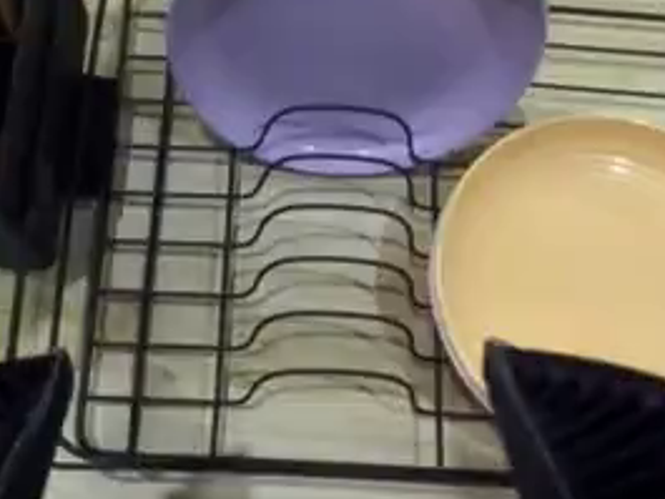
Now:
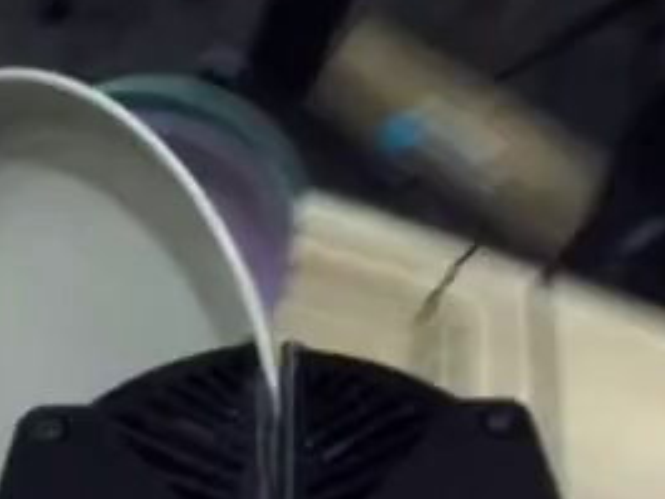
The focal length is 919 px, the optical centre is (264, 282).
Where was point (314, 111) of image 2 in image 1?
out of view
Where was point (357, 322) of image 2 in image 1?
[622, 62]
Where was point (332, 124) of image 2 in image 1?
out of view
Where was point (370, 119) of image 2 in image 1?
out of view
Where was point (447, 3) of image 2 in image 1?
out of view
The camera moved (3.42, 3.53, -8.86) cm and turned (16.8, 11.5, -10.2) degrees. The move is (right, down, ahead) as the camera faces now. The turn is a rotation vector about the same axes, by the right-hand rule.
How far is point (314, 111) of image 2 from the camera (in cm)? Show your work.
Same point in image 1: out of view, so can't triangulate
Depth by eye ≈ 214.6 cm
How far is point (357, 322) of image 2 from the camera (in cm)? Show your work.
Same point in image 1: (622, 62)
Lens distortion: small
With the camera's turn undone = (622, 62) rotated by (-16.8, -11.5, 10.2) degrees = (425, 386)
Disparity in x = 425 − 357 = 68 px
Pixels from centre = 425 − 264 = 161 px
Depth = (focal length × move right − pixels from centre × move ahead) / disparity = (919 × 3.42 − 161 × (-8.86)) / 68 = (3142.98 − (-1426.46)) / 68 = 4569.44 / 68 = 67.2 cm
